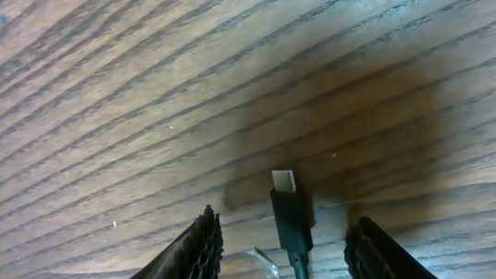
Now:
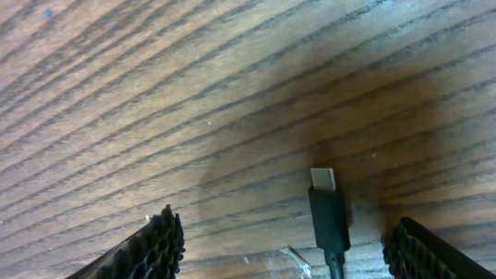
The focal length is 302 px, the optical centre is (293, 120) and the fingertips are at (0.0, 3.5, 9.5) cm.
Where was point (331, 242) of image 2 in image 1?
[294, 243]
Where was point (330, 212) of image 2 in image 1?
[292, 214]
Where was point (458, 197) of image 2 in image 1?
[417, 195]
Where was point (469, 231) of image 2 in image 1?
[429, 227]
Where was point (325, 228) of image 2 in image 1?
[288, 229]
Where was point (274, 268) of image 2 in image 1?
[243, 270]
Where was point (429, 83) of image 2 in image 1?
[384, 83]
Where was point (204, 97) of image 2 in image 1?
[165, 102]
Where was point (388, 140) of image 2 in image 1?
[347, 140]
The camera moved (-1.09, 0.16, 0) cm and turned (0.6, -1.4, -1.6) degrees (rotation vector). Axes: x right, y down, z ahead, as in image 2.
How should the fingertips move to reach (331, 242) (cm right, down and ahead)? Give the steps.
Match in image 1: (294, 243)
Lens distortion: small
Corrected for the turn = (294, 243) rotated by (-0.6, 1.4, 1.6) degrees = (298, 247)
Disparity in x = 298 − 331 = -33 px
Pixels from centre = 298 − 293 = 5 px
Depth = (focal length × move right − pixels from centre × move ahead) ÷ disparity = (302 × (-1.09) − 5 × 0) ÷ (-33) = (-329.18 − 0) ÷ (-33) = -329.18 ÷ (-33) = 10.0 cm
Right of the camera = (x − centre x) × depth ÷ focal length = (331 − 293) × 10.0 ÷ 302 = 1.3 cm
Down from the camera = (y − centre y) × depth ÷ focal length = (242 − 120) × 10.0 ÷ 302 = 4.0 cm
From the fingertips = (right, down, depth) − fingertips = (1.3, 4.0, 10.0) − (0.0, 3.5, 9.5) = (1.3, 0.5, 0.5) cm
Between the fingers? yes
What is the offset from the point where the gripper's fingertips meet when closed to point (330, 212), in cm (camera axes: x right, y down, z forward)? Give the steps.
Match in image 1: (292, 214)
Lens distortion: small
Corrected for the turn = (292, 214) rotated by (-0.6, 1.4, 1.6) degrees = (297, 218)
Disparity in x = 297 − 330 = -33 px
Pixels from centre = 297 − 293 = 4 px
Depth = (focal length × move right − pixels from centre × move ahead) ÷ disparity = (302 × (-1.09) − 4 × 0) ÷ (-33) = (-329.18 − 0) ÷ (-33) = -329.18 ÷ (-33) = 10.0 cm
Right of the camera = (x − centre x) × depth ÷ focal length = (330 − 293) × 10.0 ÷ 302 = 1.2 cm
Down from the camera = (y − centre y) × depth ÷ focal length = (212 − 120) × 10.0 ÷ 302 = 3.0 cm
From the fingertips = (right, down, depth) − fingertips = (1.2, 3.0, 10.0) − (0.0, 3.5, 9.5) = (1.2, -0.5, 0.5) cm
Between the fingers? maybe
